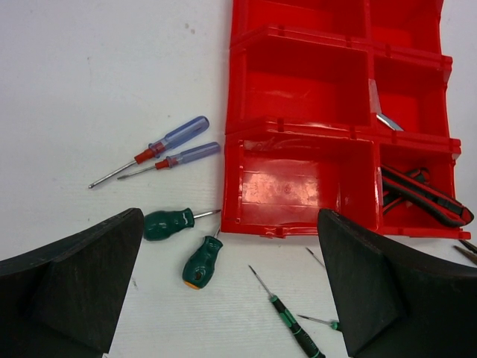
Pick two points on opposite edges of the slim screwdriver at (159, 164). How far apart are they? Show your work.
Actual span ~ 13.0 cm
Endpoints: (117, 178), (219, 146)
Apparent span = sqrt((219 - 117)**2 + (178 - 146)**2) = 107 px
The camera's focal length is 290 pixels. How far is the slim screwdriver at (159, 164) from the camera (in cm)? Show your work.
Distance = focal length * actual span / apparent span = 290 * 13.0 / 107 = 35.2 cm
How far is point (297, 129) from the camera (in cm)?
32.3
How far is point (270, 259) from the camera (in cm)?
37.1
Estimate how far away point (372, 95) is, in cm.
35.1
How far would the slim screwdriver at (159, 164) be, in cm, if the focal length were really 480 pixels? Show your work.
Distance = focal length * actual span / apparent span = 480 * 13.0 / 107 = 58.3 cm
